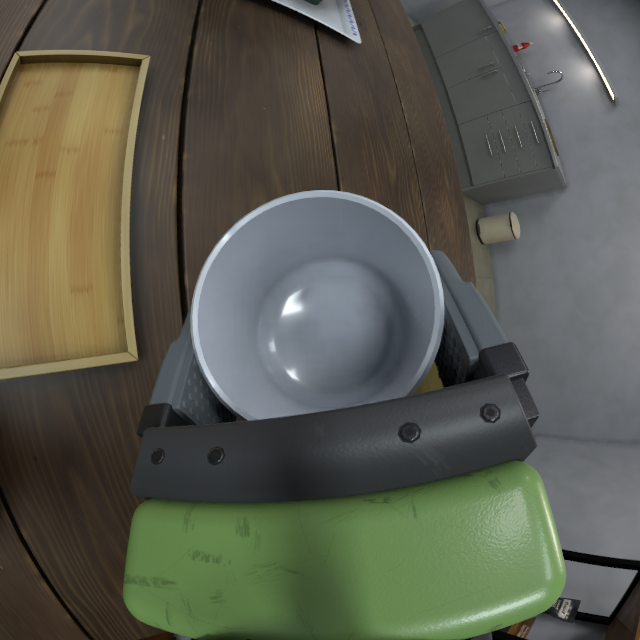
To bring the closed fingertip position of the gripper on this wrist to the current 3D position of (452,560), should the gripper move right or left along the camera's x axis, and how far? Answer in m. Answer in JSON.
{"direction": "right", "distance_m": 0.022}

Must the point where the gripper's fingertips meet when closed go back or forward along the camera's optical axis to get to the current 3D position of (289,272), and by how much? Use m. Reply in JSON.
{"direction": "forward", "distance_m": 0.024}

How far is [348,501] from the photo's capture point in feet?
0.174

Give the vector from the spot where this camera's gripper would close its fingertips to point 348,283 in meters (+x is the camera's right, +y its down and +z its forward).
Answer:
(0.014, -0.014, 0.027)

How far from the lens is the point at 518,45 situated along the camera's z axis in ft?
5.869

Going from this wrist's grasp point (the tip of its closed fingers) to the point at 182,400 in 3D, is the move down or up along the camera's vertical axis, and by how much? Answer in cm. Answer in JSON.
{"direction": "down", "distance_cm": 2.9}

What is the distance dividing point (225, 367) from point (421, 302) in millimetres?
76

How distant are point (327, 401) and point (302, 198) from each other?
0.294 feet

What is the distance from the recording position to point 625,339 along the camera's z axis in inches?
69.11

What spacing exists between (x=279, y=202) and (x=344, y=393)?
9.0 centimetres

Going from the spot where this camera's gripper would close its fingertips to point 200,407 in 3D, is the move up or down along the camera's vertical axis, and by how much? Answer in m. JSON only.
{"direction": "down", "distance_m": 0.034}

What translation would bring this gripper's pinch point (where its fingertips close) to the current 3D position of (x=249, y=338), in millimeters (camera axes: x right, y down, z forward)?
(-33, 13, 12)

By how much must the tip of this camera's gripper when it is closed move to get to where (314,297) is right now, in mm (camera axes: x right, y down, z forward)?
(-3, -7, 28)

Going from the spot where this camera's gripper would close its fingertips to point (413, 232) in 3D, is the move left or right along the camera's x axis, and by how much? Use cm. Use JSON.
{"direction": "right", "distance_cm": 3.0}

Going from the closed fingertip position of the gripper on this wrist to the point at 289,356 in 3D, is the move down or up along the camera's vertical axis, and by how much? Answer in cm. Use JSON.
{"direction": "down", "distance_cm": 2.2}

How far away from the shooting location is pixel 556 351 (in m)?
2.291

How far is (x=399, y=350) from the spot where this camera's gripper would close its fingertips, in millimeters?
42

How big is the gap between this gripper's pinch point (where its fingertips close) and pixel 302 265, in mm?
34

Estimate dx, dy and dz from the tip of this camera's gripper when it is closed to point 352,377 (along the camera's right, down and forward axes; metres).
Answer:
(0.015, 0.032, 0.016)

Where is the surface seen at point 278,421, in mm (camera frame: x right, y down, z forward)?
(-9, 23, 68)
